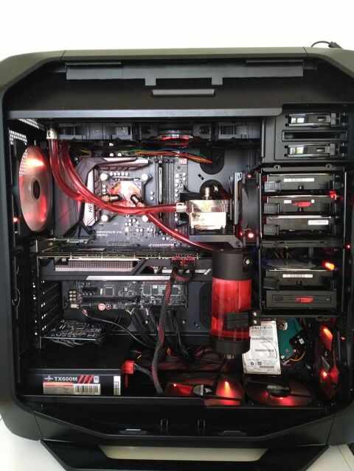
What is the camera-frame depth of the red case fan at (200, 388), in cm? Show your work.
Edges: (165, 385), (244, 395)
Real span across the view ≈ 13.6 cm
Apparent span = √((244 − 165)² + (395 − 385)²) = 80 px
Focal length ≈ 380 px
Depth = focal length × real span / apparent span = 380 × 13.6 / 80 = 64.6 cm
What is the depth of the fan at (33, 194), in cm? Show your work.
Edges: (33, 146), (37, 232)
Real span across the view ≈ 13.7 cm
Apparent span = √((37 − 33)² + (232 − 146)²) = 86 px
Depth = focal length × real span / apparent span = 380 × 13.7 / 86 = 60.5 cm
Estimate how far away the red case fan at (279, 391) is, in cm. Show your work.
Edges: (245, 392), (313, 394)
Real span across the view ≈ 11.5 cm
Apparent span = √((313 − 245)² + (394 − 392)²) = 68 px
Depth = focal length × real span / apparent span = 380 × 11.5 / 68 = 64.3 cm
